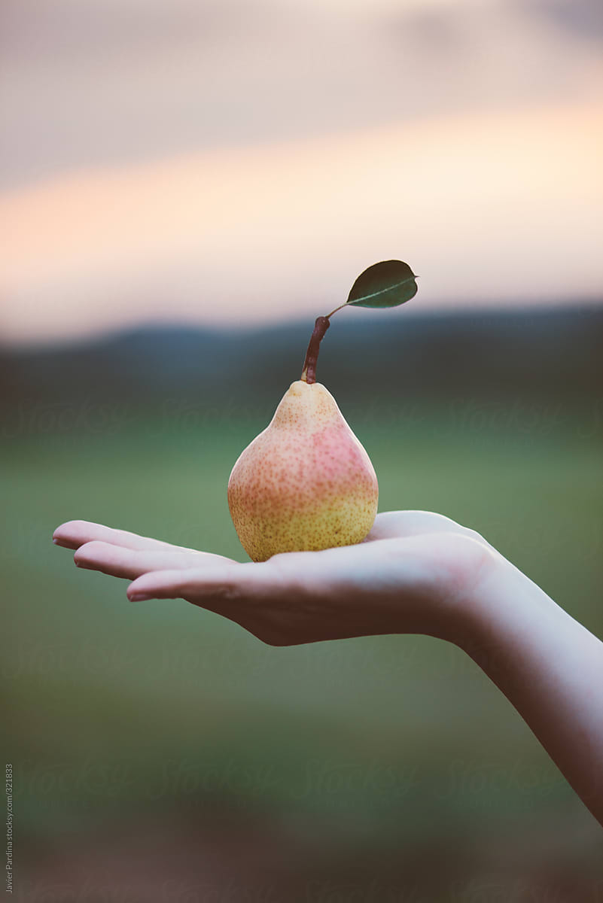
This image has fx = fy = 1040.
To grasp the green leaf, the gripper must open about 0.7 inches.
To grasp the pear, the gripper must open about 2.4 inches.
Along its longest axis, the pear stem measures 1.1 inches.
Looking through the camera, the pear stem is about 17.3 inches away.
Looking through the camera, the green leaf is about 16.9 inches away.
